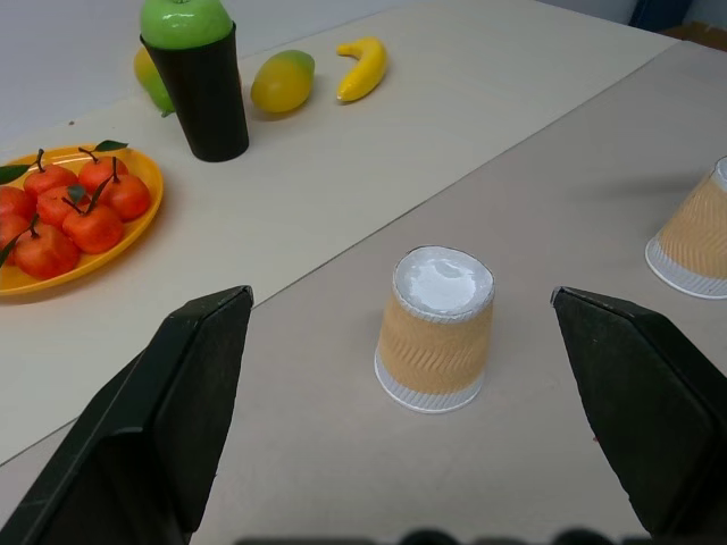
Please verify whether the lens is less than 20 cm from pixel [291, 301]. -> no
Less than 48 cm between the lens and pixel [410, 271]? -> yes
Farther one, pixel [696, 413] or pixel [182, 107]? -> pixel [182, 107]
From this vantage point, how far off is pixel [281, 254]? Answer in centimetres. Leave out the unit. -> 36.9
